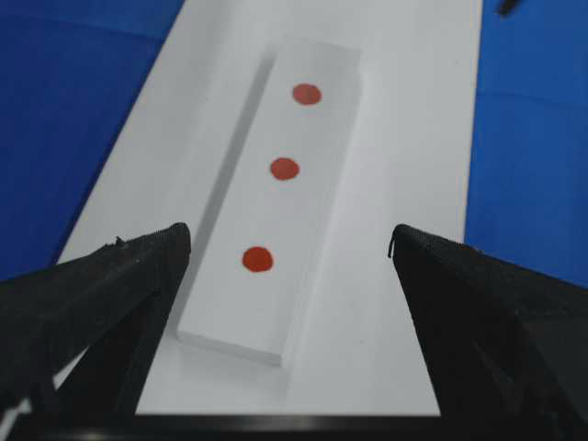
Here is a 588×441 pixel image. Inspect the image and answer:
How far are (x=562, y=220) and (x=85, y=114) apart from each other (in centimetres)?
32.1

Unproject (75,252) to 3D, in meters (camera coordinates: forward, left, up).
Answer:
(0.346, 0.121, -0.013)

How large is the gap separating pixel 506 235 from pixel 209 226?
181 millimetres

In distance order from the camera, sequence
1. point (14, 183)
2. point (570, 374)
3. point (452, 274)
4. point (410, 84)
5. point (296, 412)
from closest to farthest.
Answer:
1. point (570, 374)
2. point (452, 274)
3. point (296, 412)
4. point (14, 183)
5. point (410, 84)

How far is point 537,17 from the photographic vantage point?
470 mm

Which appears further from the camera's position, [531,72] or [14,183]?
[531,72]

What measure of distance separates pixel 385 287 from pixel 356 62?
16.2 cm

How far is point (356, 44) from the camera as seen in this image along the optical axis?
17.28 inches

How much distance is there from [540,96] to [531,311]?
0.376 meters

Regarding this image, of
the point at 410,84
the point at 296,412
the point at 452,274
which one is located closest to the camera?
the point at 452,274

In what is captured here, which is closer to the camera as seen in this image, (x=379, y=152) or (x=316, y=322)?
(x=316, y=322)

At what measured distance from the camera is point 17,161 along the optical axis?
384 millimetres

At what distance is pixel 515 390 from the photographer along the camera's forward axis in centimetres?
9.4

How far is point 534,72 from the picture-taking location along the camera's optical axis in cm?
43.9

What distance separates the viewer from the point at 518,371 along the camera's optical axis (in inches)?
3.65

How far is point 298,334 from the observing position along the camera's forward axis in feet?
1.043

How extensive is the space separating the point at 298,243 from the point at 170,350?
3.52 inches

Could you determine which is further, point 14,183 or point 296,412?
point 14,183

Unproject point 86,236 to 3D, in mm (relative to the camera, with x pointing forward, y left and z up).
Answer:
(350, 117, -4)

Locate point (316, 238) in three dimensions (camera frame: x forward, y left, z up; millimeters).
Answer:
(343, -18, -5)

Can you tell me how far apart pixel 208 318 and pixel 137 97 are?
0.614 ft

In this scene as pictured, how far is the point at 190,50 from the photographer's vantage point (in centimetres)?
43.4

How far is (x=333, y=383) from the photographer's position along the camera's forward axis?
1.007ft
